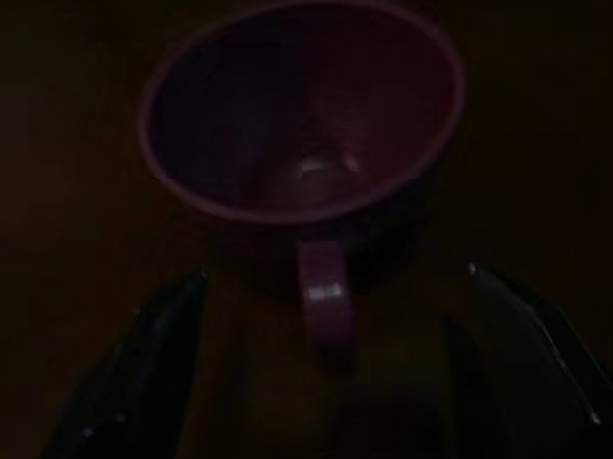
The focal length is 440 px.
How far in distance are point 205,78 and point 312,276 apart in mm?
96

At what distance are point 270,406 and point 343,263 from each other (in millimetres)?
65

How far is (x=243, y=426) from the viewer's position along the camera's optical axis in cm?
14.0

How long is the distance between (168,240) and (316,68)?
94 mm

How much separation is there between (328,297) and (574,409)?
49mm

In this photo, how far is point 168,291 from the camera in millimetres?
93

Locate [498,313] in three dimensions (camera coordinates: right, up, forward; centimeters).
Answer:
(4.1, -1.8, 9.2)

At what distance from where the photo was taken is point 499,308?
92 mm

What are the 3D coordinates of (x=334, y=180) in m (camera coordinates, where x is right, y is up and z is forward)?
(0.012, 0.021, 0.184)

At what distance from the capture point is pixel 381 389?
141mm

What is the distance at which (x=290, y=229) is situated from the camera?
0.110m

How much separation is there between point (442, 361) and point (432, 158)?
69mm

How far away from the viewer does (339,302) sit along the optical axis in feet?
0.316

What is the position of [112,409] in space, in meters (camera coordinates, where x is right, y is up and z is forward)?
(-0.029, -0.027, 0.065)

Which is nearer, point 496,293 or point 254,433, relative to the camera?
point 496,293

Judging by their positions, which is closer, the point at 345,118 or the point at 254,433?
the point at 254,433

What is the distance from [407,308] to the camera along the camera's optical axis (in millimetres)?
155

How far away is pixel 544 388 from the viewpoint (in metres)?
0.076

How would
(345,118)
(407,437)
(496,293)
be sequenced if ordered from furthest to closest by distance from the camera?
(345,118) → (407,437) → (496,293)

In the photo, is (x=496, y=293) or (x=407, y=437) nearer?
(x=496, y=293)

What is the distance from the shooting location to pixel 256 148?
18.2cm

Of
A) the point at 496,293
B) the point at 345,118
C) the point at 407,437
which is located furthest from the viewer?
the point at 345,118

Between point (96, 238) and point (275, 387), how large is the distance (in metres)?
0.109
